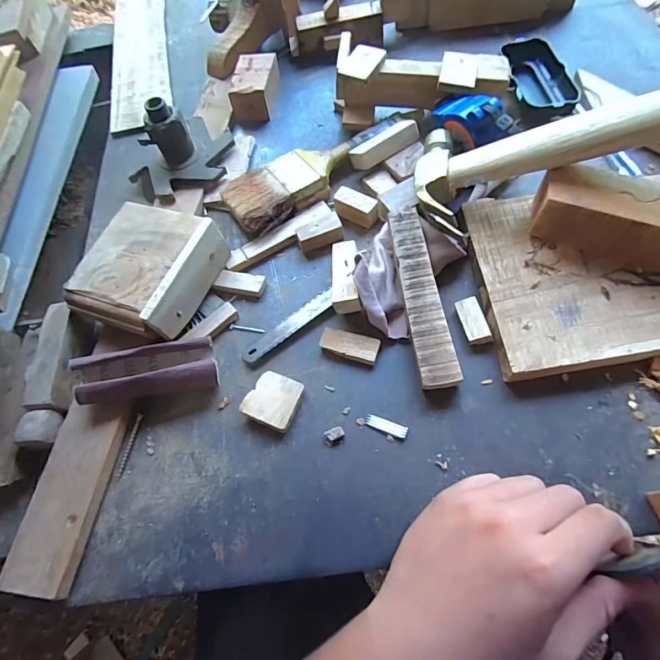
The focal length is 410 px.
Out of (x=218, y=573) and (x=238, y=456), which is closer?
(x=218, y=573)

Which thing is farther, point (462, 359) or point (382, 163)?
point (382, 163)

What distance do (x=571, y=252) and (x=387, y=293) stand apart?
0.483ft

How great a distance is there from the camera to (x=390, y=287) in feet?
1.073

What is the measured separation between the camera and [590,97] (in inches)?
16.05

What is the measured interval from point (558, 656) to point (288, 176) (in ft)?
1.271

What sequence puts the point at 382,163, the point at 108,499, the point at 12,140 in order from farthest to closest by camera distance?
1. the point at 12,140
2. the point at 382,163
3. the point at 108,499

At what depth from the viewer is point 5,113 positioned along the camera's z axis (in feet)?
1.426

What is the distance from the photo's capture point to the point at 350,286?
32.1cm

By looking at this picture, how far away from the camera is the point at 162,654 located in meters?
0.807

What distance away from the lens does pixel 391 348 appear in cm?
32.3

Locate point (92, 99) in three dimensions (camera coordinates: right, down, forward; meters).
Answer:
(-0.312, -0.302, 0.536)

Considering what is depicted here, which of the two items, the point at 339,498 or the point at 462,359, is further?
the point at 462,359

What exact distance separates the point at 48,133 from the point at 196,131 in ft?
0.653

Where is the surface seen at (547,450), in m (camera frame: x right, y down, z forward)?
(0.149, 0.083, 0.279)

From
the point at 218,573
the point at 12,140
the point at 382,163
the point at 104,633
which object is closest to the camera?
the point at 218,573

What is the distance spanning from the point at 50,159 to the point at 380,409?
47.2 centimetres

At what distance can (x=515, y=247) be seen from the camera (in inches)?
12.98

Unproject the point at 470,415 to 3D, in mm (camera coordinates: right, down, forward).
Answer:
(102, 62, 295)

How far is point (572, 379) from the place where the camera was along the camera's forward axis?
297mm

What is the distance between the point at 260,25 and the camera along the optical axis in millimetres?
482

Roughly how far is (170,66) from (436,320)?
484 mm

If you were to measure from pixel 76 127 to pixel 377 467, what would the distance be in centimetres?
54.2
